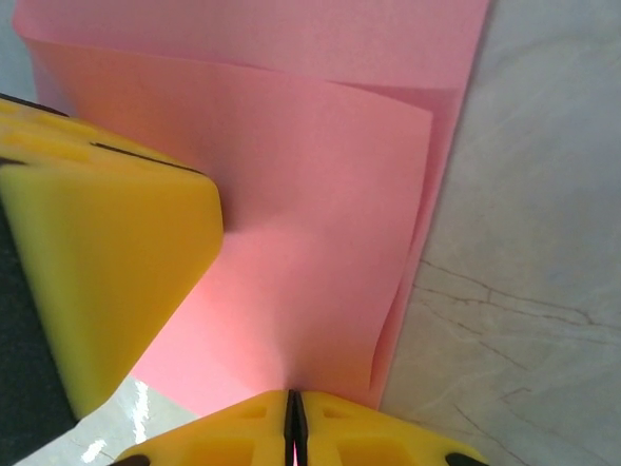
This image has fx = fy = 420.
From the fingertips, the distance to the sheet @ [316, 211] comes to 4.7 centimetres.
